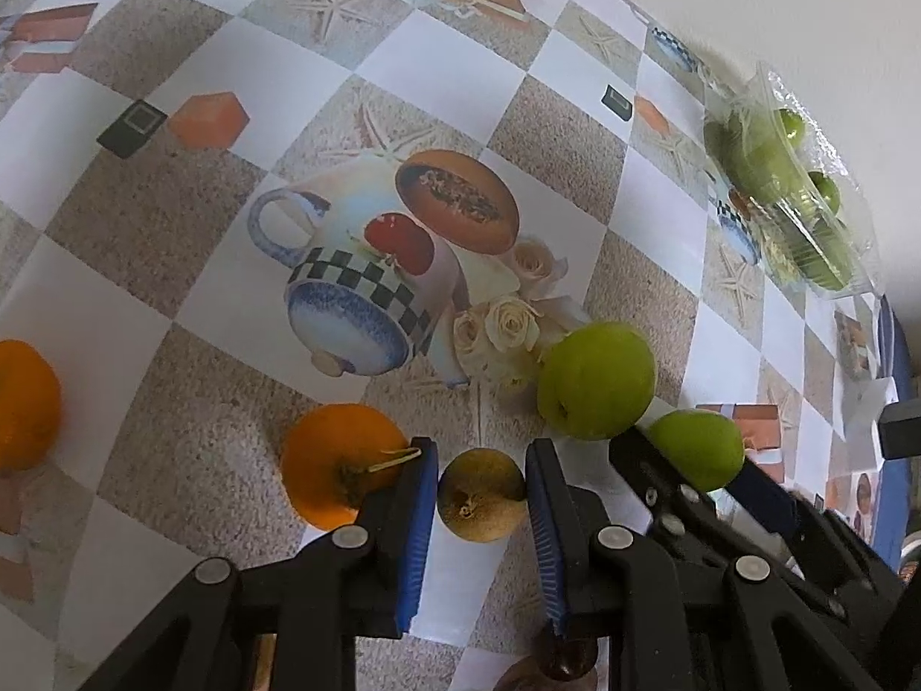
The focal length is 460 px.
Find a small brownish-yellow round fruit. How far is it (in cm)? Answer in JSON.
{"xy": [482, 486], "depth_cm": 11.3}
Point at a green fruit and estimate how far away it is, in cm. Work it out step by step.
Pixel: (598, 378)
Edge pixels: (597, 323), (597, 439)
Apparent span = 439 - 323 = 116 px
Real span ~ 3.9 cm
Distance from the camera = focal length * real span / apparent span = 460 * 3.9 / 116 = 15.5 cm
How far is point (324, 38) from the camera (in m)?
0.17
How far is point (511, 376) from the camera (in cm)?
16.6
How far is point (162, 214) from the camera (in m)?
0.12
